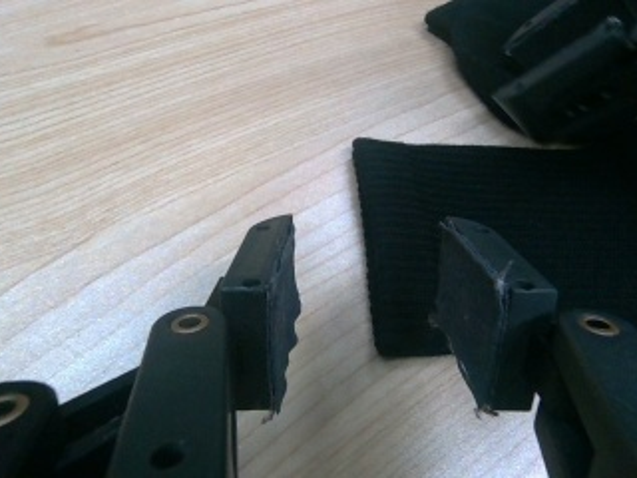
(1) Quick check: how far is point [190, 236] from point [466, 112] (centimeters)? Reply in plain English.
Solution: The direct distance between point [190, 236] and point [466, 112] works out to 11.5 centimetres.
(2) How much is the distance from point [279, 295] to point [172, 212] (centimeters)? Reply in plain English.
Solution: The 3D distance between point [279, 295] and point [172, 212] comes to 7.3 centimetres.
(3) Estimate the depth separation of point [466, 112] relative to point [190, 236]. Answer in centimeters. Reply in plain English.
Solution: The extra depth of point [466, 112] over point [190, 236] is 3.2 centimetres.
